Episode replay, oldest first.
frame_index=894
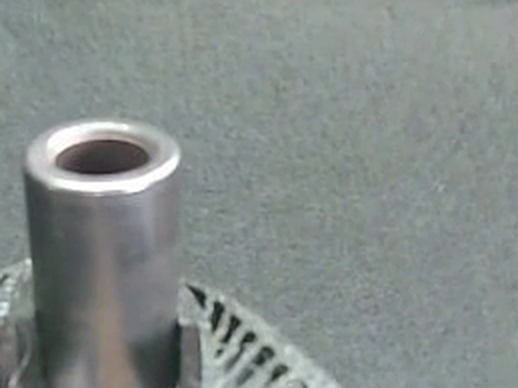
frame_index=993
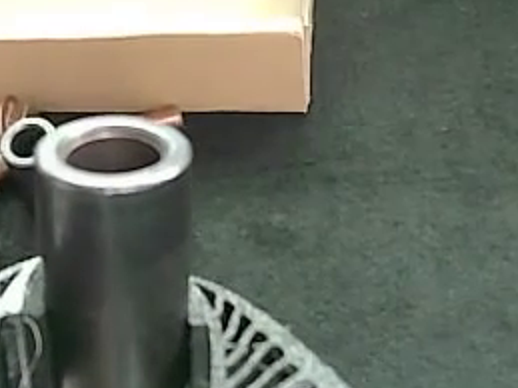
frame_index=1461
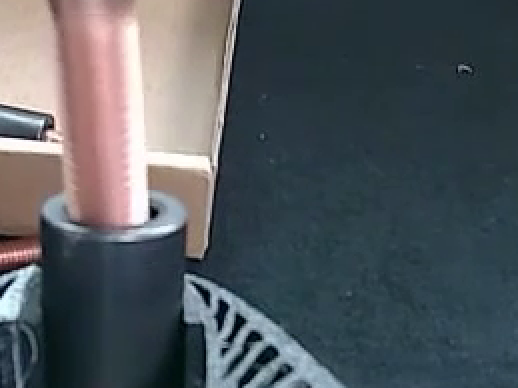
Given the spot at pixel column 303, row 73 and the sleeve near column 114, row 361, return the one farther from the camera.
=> The spot at pixel column 303, row 73.
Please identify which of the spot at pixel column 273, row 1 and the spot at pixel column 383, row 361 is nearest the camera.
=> The spot at pixel column 383, row 361.
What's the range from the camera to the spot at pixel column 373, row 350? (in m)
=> 0.265 metres.
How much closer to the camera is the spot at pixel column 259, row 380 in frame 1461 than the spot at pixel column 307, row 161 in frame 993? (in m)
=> 0.188 metres.
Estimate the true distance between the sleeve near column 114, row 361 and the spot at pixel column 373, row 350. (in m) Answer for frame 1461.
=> 0.159 metres.
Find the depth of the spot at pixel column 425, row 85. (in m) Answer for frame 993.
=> 0.311 metres.
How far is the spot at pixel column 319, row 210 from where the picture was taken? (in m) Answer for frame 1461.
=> 0.298 metres.
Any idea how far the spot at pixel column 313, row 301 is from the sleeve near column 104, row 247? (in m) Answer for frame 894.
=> 0.173 metres.
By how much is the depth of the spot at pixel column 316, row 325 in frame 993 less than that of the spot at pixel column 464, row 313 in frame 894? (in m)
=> 0.043 metres.
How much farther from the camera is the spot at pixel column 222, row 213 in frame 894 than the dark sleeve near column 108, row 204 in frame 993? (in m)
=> 0.162 metres.
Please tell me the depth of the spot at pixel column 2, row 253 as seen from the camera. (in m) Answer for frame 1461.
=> 0.262 metres.
